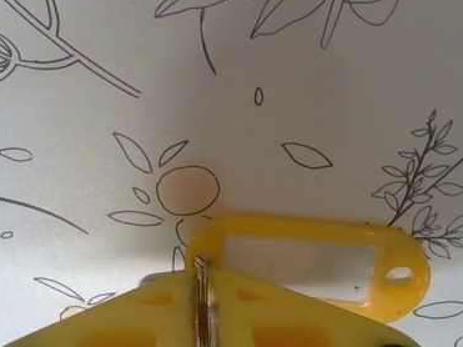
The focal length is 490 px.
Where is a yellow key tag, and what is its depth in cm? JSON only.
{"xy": [260, 245], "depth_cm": 9.9}
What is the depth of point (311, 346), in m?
0.071
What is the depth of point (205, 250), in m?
0.100
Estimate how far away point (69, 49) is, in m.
0.090
